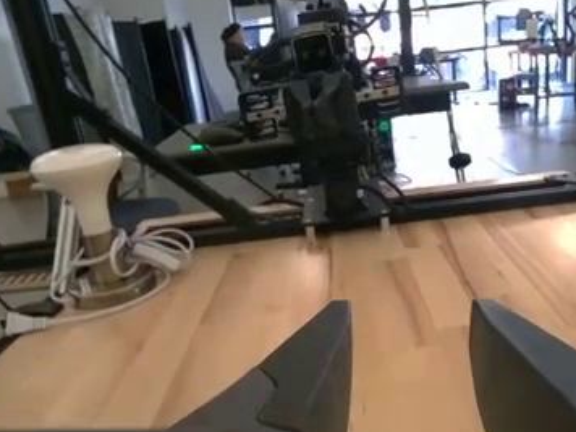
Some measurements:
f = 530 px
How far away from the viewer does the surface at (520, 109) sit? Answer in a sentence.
As far as I can tell, the surface at (520, 109) is 4853 mm from the camera.
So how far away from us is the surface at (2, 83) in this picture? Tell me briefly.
The scene depth at the surface at (2, 83) is 5162 mm.
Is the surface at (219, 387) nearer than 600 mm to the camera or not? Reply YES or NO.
YES
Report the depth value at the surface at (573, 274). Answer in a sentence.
The range from the camera to the surface at (573, 274) is 511 mm.
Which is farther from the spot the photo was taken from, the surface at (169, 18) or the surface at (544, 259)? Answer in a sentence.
For the surface at (169, 18) versus the surface at (544, 259), the deeper object is the surface at (169, 18).
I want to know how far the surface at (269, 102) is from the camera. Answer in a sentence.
The range from the camera to the surface at (269, 102) is 615 mm.
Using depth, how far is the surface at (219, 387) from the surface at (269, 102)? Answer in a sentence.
The straight-line distance between the surface at (219, 387) and the surface at (269, 102) is 326 mm.
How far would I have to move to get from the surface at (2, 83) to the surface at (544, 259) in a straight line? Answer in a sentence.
In the real scene, the surface at (2, 83) and the surface at (544, 259) are separated by 5548 mm, point to point.
